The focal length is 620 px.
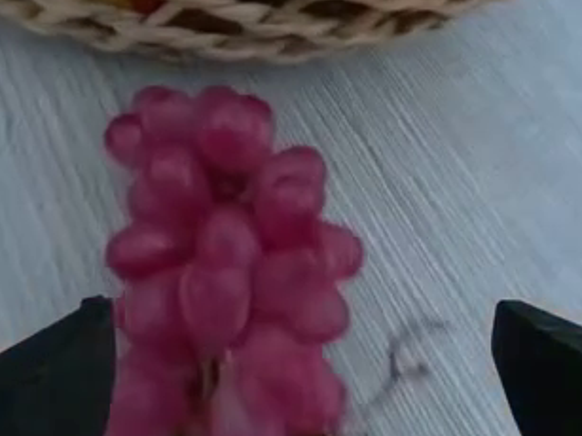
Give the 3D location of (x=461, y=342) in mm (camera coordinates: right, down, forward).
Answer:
(54, 40, 200)

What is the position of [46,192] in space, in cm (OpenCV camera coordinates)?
(-7.9, -0.8, 19.3)

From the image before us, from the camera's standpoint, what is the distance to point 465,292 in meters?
0.208

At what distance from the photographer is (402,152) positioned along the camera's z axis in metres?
0.230

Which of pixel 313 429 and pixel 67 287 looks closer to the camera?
pixel 313 429

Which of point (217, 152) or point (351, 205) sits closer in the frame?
point (217, 152)

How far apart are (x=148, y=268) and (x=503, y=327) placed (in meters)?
0.089

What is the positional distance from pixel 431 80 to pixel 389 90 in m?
0.019

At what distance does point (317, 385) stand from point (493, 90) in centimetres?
16.2

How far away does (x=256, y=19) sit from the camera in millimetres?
177

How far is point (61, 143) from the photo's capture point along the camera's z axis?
20.2 cm

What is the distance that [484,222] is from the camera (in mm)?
223

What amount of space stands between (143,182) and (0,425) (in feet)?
0.344

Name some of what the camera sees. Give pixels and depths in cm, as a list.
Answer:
- grapes (220, 300): 14.3 cm

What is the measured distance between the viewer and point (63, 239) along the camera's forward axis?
7.36 inches

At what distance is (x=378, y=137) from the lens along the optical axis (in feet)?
0.757

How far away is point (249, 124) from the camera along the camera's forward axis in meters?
0.167
